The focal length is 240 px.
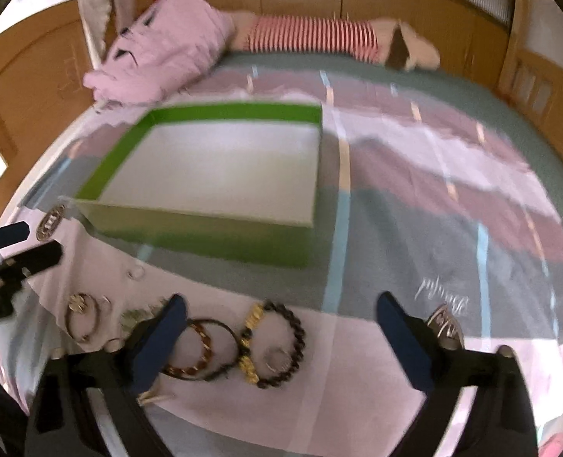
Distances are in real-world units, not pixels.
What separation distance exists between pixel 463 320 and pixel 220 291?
254 mm

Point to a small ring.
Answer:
(136, 274)

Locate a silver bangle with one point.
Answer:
(81, 317)

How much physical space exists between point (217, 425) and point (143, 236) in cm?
20.2

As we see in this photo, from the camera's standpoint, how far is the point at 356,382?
16.1 cm

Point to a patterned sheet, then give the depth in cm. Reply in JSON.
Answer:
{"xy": [421, 194], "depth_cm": 27.3}

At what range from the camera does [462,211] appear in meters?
0.243

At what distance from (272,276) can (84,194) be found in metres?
0.247

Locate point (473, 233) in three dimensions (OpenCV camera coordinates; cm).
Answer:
(24.4, 0.6, 22.9)

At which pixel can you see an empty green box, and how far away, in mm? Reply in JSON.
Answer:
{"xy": [193, 240], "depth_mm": 213}

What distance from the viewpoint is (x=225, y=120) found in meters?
0.319

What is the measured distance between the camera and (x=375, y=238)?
0.795ft

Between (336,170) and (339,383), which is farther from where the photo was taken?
(336,170)

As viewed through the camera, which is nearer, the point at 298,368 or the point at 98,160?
the point at 298,368

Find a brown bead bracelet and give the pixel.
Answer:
(193, 348)

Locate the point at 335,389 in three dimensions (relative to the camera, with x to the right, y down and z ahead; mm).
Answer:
(44, 132, 159)

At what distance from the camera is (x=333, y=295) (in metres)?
0.209

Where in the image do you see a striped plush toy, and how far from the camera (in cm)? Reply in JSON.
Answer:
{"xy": [324, 40], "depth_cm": 70.7}

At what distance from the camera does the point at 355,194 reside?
0.281 metres

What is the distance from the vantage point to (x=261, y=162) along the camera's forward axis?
0.319 m

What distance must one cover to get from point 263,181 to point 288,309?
16.4cm

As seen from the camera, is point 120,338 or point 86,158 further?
point 86,158

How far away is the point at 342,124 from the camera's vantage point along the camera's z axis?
0.368 meters
